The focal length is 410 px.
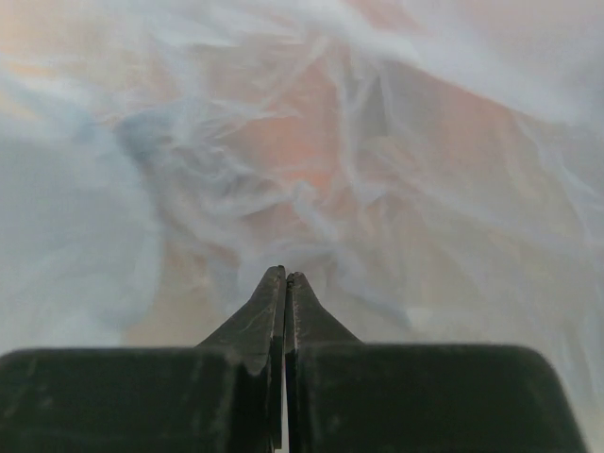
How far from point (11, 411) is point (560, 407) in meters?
0.042

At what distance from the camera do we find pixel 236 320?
0.315 feet

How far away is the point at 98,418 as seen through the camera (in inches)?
1.19

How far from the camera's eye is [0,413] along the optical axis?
0.099 feet

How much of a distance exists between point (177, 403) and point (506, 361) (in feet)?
0.089

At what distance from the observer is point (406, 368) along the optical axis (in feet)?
0.110

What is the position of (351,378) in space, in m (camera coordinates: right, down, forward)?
(0.004, 0.012, 0.033)

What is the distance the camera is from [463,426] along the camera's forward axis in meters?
0.030

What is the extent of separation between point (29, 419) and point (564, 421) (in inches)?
1.63

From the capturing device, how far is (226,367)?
34 mm

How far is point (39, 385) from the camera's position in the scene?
32 millimetres

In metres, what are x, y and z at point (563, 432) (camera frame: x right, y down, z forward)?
(0.020, 0.016, 0.031)

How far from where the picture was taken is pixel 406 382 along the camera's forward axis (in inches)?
1.28

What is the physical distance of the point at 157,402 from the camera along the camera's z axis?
0.031 meters

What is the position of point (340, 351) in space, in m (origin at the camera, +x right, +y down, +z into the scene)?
(0.003, 0.011, 0.035)
